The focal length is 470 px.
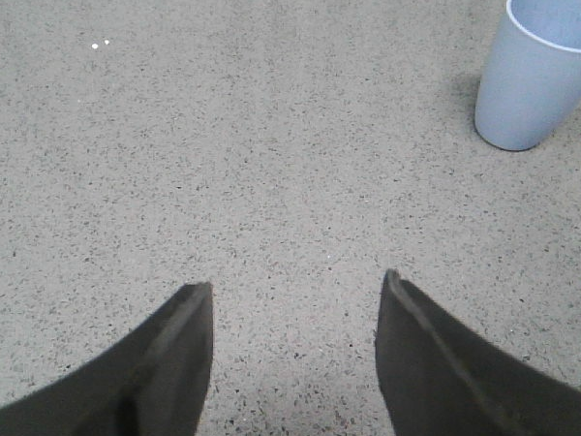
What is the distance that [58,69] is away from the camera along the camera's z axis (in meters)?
0.430

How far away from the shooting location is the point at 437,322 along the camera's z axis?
9.3cm

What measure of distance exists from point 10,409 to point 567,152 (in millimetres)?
417

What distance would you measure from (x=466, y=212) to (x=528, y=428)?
30.3 cm

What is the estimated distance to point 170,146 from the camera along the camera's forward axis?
1.244 feet

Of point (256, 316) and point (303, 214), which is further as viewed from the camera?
point (303, 214)

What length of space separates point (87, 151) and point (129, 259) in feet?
0.356

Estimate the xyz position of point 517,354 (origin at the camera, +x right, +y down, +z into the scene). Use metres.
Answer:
(0.137, 0.082, 0.290)

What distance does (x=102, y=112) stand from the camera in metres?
0.399

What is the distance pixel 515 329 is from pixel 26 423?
0.294 m

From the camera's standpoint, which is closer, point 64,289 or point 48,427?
point 48,427

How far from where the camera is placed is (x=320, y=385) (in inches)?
10.93

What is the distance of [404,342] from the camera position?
102 mm

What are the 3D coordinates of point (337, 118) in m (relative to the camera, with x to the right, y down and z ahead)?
(0.040, -0.084, 0.401)

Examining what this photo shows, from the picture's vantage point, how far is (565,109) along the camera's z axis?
335mm

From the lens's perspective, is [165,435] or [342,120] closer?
[165,435]

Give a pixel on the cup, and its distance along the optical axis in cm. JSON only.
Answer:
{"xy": [546, 67], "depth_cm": 30.2}

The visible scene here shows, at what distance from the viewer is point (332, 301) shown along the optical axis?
12.05 inches
